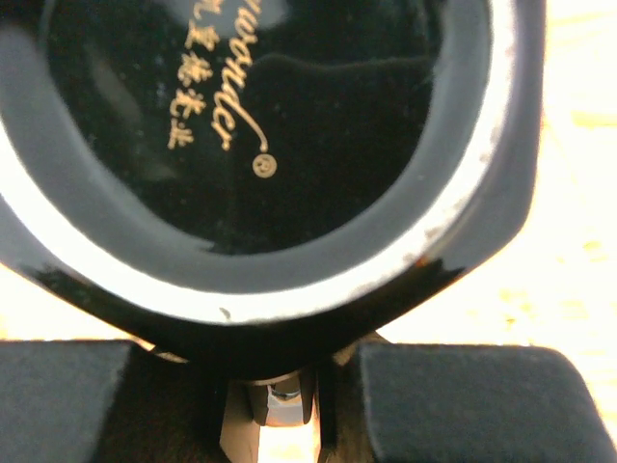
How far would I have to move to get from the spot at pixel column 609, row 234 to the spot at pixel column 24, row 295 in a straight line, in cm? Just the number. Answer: 41.5
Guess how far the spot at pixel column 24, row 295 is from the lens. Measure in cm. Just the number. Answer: 28.1
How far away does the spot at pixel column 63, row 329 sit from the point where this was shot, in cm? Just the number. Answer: 28.1
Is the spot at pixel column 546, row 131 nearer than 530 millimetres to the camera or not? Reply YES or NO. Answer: YES
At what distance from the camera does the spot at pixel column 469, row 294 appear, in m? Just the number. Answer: 0.253
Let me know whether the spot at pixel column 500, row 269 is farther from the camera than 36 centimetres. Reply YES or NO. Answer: NO
